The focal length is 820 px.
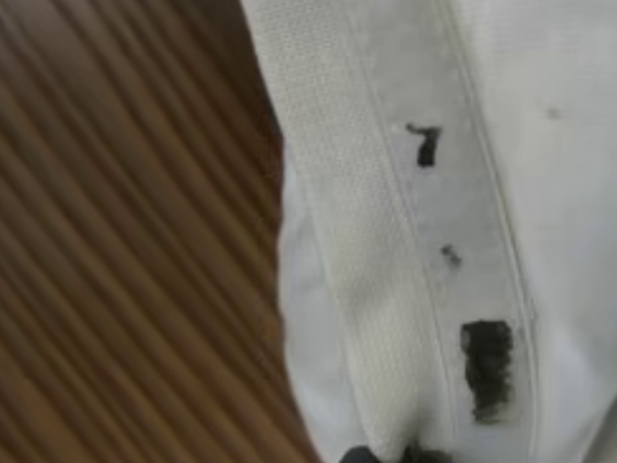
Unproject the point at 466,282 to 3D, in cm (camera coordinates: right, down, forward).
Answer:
(2.9, 0.9, 14.7)

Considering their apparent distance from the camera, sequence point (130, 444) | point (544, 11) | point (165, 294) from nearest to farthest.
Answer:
point (544, 11)
point (165, 294)
point (130, 444)

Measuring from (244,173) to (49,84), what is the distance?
0.047m

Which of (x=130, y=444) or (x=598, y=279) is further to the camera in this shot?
(x=130, y=444)

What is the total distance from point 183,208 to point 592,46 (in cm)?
9.1

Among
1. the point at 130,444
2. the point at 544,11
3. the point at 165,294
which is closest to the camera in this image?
the point at 544,11

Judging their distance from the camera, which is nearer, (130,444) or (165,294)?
(165,294)

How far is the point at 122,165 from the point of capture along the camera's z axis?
181mm

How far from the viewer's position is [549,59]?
139 mm

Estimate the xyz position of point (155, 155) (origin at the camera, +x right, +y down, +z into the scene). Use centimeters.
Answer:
(-3.1, -1.6, 17.7)

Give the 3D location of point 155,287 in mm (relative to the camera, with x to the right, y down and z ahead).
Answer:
(-33, 12, 190)

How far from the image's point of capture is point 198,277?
0.185 m

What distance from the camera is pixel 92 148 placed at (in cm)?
18.3

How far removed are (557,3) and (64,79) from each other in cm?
10.3

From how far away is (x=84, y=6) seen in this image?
17.0 centimetres

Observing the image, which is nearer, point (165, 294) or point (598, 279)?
point (598, 279)

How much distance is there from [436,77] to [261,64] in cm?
3.4

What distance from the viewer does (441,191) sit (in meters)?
0.151

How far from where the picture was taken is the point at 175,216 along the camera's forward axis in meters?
0.181

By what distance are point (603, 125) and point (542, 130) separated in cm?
1.1

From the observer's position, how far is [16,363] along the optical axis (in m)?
0.216

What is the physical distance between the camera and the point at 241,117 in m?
0.166

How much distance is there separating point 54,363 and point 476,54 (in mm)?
130
